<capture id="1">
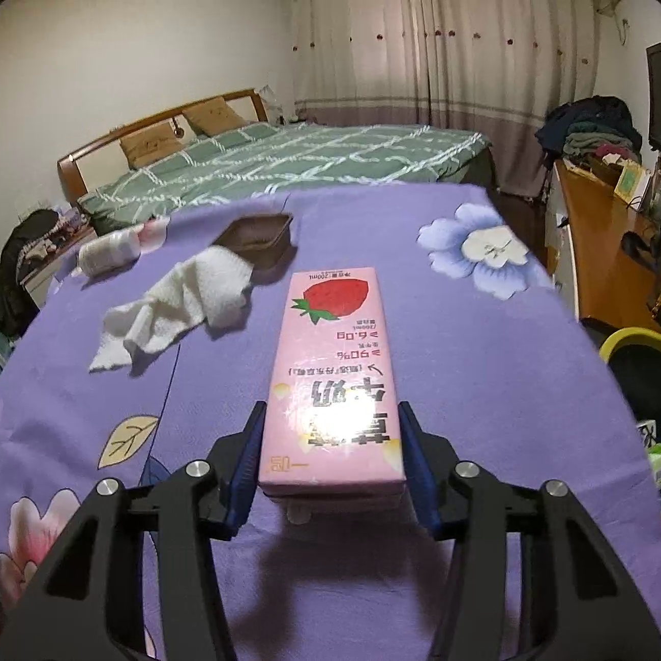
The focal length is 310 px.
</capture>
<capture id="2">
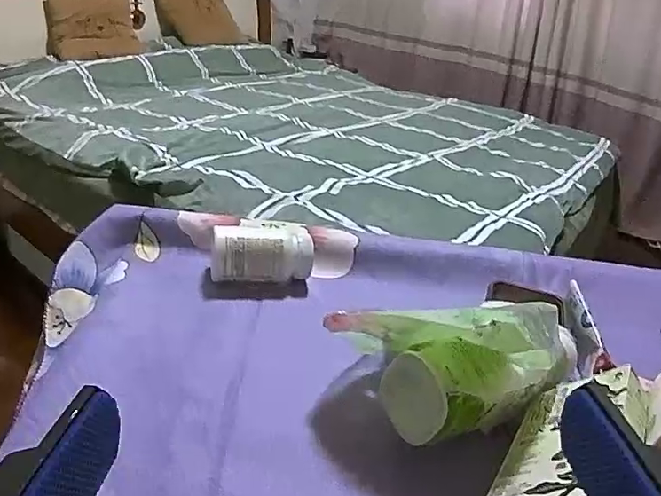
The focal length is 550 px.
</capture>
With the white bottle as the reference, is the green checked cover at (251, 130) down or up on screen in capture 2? Up
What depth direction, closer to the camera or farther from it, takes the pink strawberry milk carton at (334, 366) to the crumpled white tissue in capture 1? Farther
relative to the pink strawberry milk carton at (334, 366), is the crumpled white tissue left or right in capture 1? Left
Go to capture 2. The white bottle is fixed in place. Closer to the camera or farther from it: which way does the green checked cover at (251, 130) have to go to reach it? Closer
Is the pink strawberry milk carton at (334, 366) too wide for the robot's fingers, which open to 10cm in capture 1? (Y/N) N
